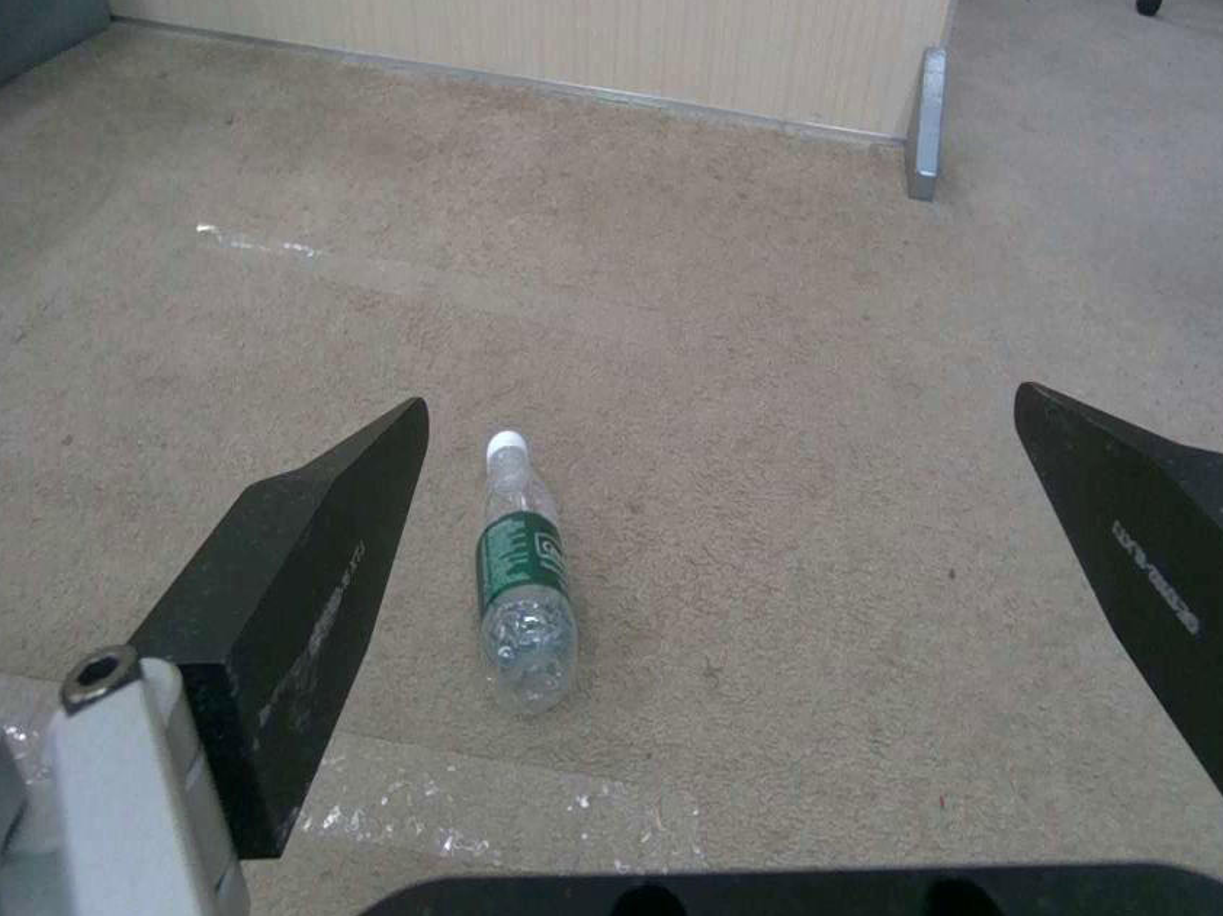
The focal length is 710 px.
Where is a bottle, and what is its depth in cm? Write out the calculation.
Pixel: (526, 574)
Edges: (475, 577), (567, 566)
Span in the image = √((567 − 475)² + (577 − 566)²) = 93 px
Actual span ≈ 5.9 cm
Distance = focal length × actual span ÷ span in the image = 710 × 5.9 ÷ 93 = 45.0 cm
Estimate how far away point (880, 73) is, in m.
1.035
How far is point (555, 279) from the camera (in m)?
0.766
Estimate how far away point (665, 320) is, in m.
0.741
